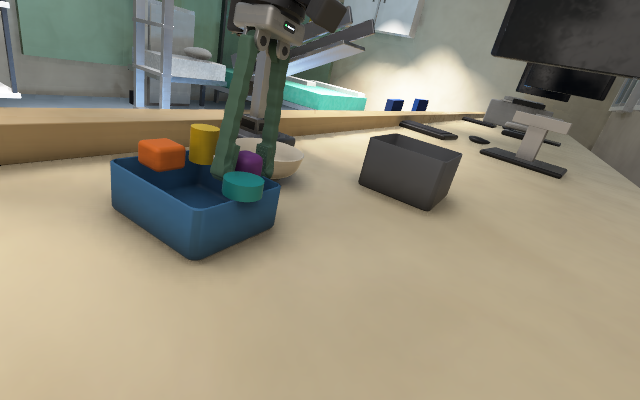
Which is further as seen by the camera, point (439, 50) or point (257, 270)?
point (439, 50)

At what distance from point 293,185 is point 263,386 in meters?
0.360

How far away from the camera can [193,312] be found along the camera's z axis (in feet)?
0.819

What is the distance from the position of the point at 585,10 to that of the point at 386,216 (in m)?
1.137

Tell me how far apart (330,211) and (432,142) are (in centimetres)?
93.9

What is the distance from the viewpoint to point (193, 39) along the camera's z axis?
4855 millimetres

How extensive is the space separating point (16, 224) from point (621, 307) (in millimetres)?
655

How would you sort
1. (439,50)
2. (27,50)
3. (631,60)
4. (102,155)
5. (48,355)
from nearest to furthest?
(48,355) → (102,155) → (631,60) → (27,50) → (439,50)

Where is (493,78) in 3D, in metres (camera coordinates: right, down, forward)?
(2.829, -1.981, 5.388)

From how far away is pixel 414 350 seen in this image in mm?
262

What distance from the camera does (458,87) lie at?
569.2 centimetres

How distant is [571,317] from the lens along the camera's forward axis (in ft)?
1.163

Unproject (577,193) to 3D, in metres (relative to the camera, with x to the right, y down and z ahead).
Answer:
(0.757, -0.019, 0.972)

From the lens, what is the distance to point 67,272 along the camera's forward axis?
0.852 ft

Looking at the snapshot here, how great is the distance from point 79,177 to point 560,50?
4.618 feet

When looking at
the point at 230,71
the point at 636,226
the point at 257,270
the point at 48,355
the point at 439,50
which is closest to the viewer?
the point at 48,355

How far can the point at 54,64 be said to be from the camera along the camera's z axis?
13.251ft

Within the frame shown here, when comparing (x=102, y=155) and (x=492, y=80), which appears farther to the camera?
(x=492, y=80)

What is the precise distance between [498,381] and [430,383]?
0.194ft

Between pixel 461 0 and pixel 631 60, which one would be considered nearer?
pixel 631 60

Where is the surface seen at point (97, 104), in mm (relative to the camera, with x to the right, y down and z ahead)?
(-2819, -1210, 4186)

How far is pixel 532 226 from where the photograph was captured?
606mm

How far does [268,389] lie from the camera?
0.206 metres
